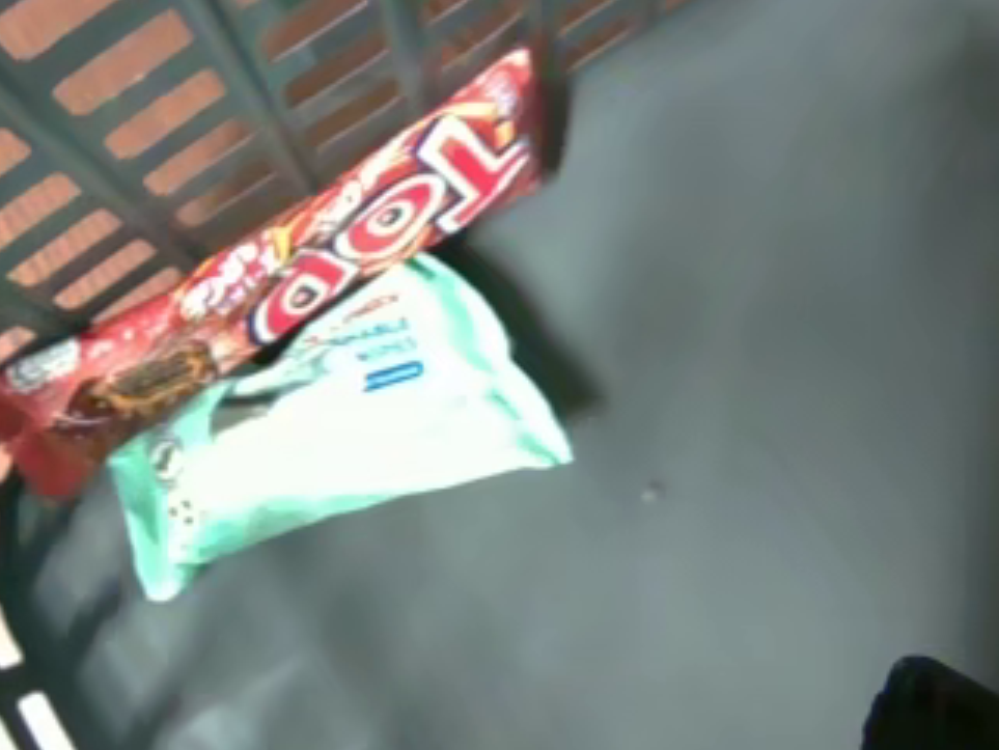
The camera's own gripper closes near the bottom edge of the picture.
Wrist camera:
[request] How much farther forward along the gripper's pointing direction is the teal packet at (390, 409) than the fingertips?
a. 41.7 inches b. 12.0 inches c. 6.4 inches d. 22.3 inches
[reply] c. 6.4 inches
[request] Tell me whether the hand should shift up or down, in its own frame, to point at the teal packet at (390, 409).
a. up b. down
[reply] b. down
